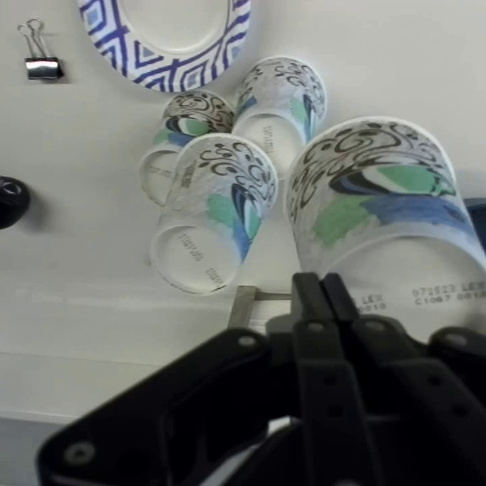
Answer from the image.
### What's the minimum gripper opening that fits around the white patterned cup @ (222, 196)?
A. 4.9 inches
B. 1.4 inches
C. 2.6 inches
C

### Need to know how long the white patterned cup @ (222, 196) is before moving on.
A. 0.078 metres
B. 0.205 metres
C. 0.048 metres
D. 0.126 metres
D

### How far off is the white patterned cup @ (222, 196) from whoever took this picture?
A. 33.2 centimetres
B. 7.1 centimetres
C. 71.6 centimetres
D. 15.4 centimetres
A

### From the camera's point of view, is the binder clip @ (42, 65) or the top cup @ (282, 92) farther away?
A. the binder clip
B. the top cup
A

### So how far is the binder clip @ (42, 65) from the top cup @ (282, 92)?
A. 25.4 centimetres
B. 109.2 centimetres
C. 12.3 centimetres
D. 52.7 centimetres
A

